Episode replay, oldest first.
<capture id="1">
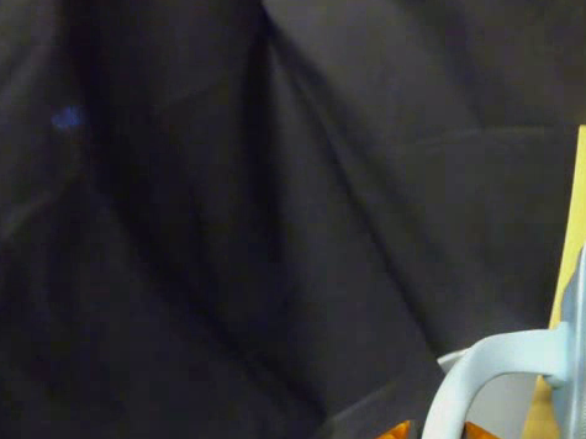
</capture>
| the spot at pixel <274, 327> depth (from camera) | 24.2 in |
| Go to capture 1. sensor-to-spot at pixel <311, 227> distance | 23.5 in |
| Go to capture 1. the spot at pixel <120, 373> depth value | 16.1 in |
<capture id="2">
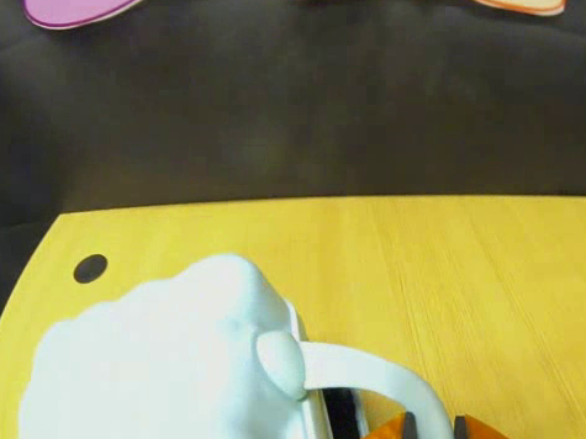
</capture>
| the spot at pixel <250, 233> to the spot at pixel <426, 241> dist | 8.9 in |
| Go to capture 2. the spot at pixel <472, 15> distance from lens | 14.4 in |
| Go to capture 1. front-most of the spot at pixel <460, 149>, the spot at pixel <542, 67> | The spot at pixel <542, 67> |
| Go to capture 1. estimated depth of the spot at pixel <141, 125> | 16.4 in |
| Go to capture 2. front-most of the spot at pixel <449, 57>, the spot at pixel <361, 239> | The spot at pixel <449, 57> |
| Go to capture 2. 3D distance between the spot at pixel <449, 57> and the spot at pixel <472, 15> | 2.6 in |
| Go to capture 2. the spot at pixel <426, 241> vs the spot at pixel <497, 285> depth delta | 2.8 in |
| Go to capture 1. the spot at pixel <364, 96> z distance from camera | 20.5 in |
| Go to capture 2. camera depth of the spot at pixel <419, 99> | 17.6 in |
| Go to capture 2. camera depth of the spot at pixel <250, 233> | 20.1 in |
